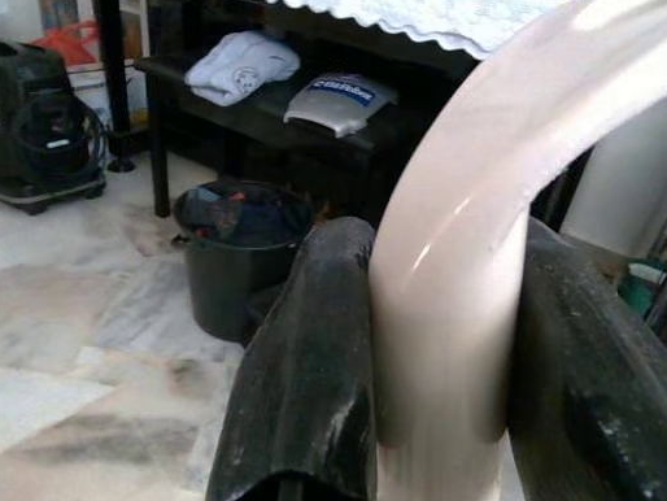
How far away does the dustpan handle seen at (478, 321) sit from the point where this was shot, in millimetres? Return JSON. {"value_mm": 64}
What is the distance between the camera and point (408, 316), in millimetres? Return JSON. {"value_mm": 66}
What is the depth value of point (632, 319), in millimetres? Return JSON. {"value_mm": 62}
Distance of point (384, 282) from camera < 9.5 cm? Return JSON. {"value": true}
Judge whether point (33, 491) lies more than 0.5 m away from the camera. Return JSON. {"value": true}
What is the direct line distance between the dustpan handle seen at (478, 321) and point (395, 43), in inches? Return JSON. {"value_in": 40}
